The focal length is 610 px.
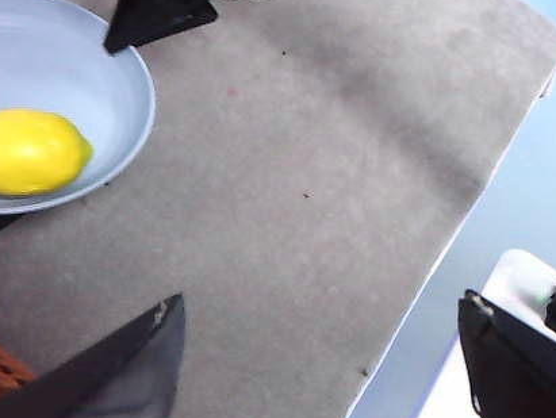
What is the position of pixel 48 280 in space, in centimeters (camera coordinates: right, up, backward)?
(-16.0, -5.0, -44.6)

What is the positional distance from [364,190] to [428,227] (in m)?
0.07

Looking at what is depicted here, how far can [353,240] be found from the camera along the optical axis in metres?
0.53

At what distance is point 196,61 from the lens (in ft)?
2.02

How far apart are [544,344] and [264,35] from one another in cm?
60.2

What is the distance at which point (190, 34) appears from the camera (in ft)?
2.09

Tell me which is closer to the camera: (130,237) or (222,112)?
(130,237)

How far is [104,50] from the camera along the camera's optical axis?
0.55 meters

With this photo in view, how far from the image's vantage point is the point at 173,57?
0.61m

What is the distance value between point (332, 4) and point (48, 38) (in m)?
0.33

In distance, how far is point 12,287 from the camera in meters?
0.44

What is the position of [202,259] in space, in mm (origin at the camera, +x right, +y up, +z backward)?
(-58, -39, -484)

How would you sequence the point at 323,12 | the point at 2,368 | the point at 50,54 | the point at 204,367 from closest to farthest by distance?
the point at 2,368 < the point at 204,367 < the point at 50,54 < the point at 323,12

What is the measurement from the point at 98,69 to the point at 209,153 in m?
0.12

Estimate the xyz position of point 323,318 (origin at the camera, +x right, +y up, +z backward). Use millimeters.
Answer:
(36, -85, -479)

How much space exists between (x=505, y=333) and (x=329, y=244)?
0.41m

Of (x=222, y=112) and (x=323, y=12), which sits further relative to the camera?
(x=323, y=12)

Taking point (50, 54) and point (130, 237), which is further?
point (50, 54)

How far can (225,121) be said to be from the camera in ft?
1.89

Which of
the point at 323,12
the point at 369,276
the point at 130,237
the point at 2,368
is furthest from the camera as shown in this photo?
the point at 323,12

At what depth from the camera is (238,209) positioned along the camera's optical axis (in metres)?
0.52

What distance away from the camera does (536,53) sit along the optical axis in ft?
2.55

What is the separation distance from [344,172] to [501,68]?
0.993 feet
